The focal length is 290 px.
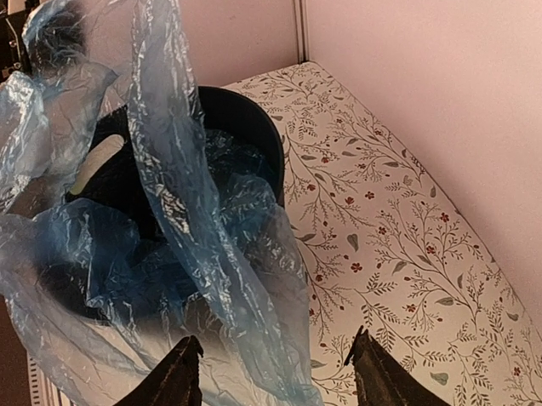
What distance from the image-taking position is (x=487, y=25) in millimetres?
253

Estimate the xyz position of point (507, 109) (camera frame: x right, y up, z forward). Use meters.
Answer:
(0.317, 0.125, 0.285)

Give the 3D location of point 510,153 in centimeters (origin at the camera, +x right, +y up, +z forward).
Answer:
(33.7, 6.9, 30.7)

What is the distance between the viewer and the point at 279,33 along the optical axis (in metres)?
0.755

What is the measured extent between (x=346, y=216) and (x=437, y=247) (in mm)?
168

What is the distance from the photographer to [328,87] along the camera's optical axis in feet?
2.330

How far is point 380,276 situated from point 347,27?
1.766ft

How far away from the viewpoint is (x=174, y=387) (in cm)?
6.4

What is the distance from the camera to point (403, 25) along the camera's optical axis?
406 mm

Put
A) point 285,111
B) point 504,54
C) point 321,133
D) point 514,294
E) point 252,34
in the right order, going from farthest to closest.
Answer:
point 252,34
point 285,111
point 321,133
point 514,294
point 504,54

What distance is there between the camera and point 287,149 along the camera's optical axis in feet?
1.945

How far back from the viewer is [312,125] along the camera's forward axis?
2.061ft

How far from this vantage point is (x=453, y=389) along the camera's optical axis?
295mm

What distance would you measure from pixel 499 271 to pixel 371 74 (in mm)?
476

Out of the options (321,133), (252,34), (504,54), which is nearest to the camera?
(504,54)

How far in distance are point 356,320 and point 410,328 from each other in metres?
0.084

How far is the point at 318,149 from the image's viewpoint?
1.914 feet

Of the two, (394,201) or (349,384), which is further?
(394,201)

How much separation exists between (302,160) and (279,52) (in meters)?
0.443

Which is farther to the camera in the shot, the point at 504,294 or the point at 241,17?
the point at 241,17

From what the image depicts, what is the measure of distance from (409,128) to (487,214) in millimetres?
231

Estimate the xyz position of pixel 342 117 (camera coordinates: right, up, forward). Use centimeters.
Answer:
(16.4, 19.7, 63.4)

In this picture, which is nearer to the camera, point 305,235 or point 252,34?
point 305,235
